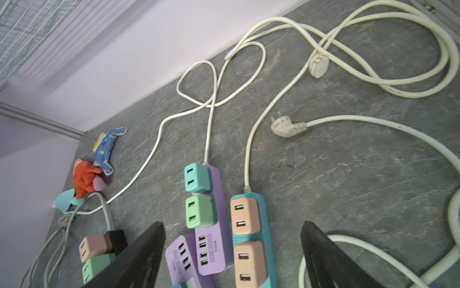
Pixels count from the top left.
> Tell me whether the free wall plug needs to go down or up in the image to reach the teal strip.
down
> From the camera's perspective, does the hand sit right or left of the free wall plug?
left
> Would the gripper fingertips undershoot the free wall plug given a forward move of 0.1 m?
Yes.
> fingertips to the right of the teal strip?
No.
